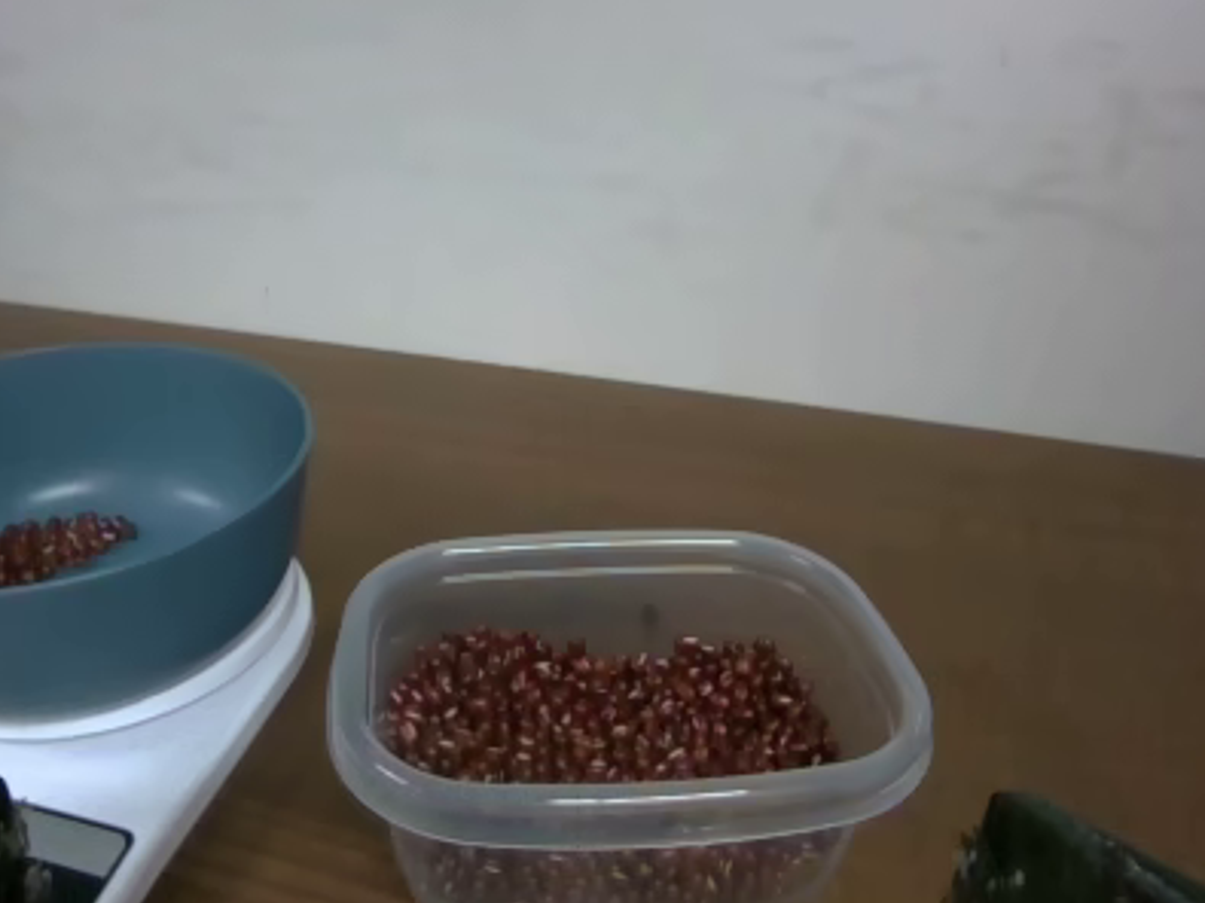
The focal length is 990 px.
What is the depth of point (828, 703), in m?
0.31
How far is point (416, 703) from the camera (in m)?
0.29
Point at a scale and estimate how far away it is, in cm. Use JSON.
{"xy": [117, 773], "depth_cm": 30.0}
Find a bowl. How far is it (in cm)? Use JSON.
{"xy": [151, 434], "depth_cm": 39.7}
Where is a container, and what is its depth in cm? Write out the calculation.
Location: (605, 861)
Opposite edges: (330, 733), (928, 733)
Span in pixels = 928 - 330 = 598 px
Real span ~ 15.1 cm
Depth = focal length * real span / span in pixels = 990 * 15.1 / 598 = 25.0 cm
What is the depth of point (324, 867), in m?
0.30
